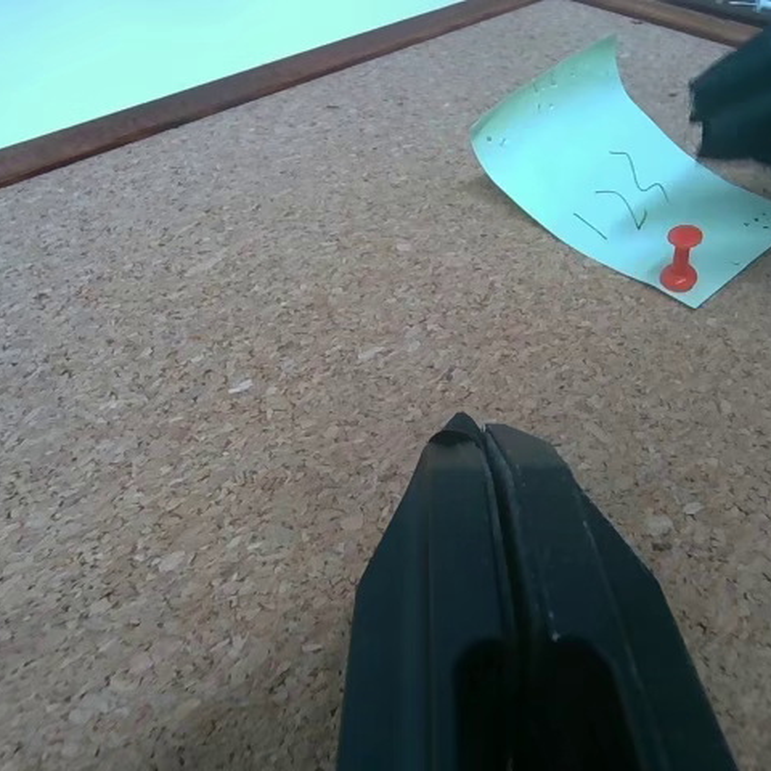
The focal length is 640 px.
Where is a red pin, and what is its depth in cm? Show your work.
Position in the image: (680, 259)
Opposite edges: (677, 291), (685, 226)
Apparent span = √((685 - 677)² + (291 - 226)²) = 65 px
True span ≈ 1.4 cm
Distance from the camera = focal length × true span / apparent span = 640 × 1.4 / 65 = 13.8 cm
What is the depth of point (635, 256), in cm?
14.6
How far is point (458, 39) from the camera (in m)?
0.24
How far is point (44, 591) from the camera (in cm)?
9.2
